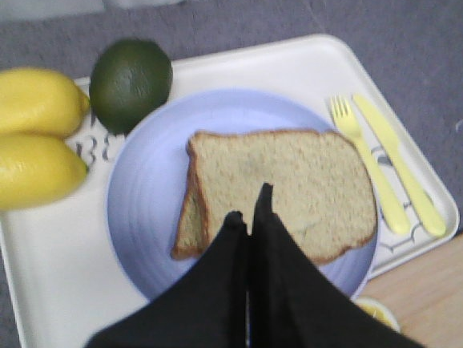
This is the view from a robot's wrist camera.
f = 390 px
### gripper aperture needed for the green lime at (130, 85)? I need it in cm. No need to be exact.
8 cm

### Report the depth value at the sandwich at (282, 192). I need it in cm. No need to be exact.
29 cm

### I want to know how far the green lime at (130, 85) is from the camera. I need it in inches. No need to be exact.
12 in

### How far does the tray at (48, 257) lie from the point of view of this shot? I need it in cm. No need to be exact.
29 cm

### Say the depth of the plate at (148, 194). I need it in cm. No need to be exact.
33 cm

